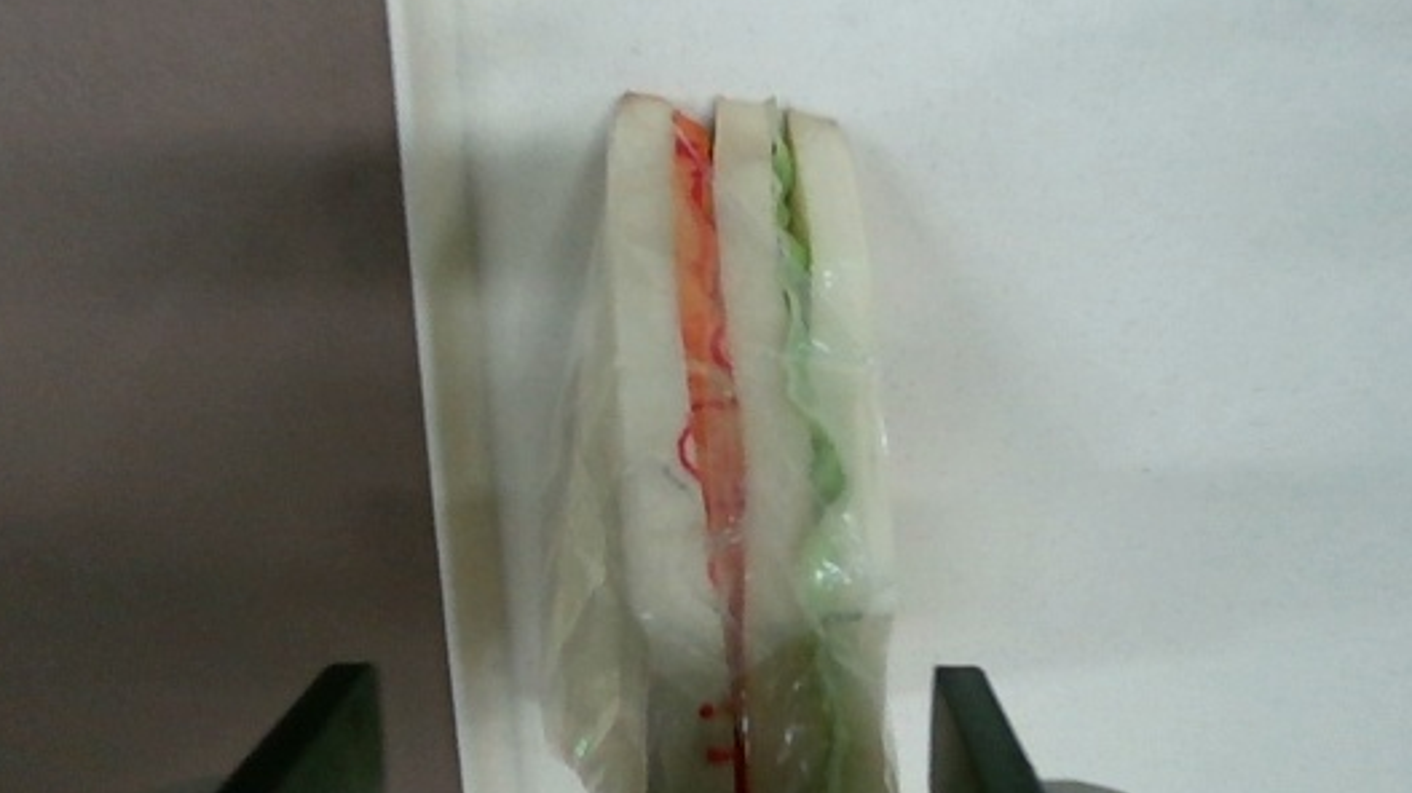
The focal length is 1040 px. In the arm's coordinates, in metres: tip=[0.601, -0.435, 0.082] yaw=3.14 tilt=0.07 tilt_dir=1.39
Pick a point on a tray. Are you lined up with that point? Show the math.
Tray: pixel (1220, 103)
Where the gripper would land: (664, 689)
Error right in the picture ≈ 0.114 m
Error up in the picture ≈ 0.088 m
Picture right, in the arm's axes = (cos(yaw), sin(yaw)) = (cos(3.14), sin(3.14)) = (-1.000, 0.002)
Picture up, in the arm's axes = (-sin(yaw), cos(yaw)) = (-0.002, -1.000)
Move = error right × picture right + error up × picture up = 0.114 × (-1.000, 0.002) + 0.088 × (-0.002, -1.000) = (-0.114, -0.088) m
Goal = tip + move = (0.601, -0.435) + (-0.114, -0.088) = (0.487, -0.523) m
Length of the move = √((-0.114)² + (-0.088)²) = 0.144 m
Lined up (within 0.02 m)? 0.144 ≥ 0.02, so no
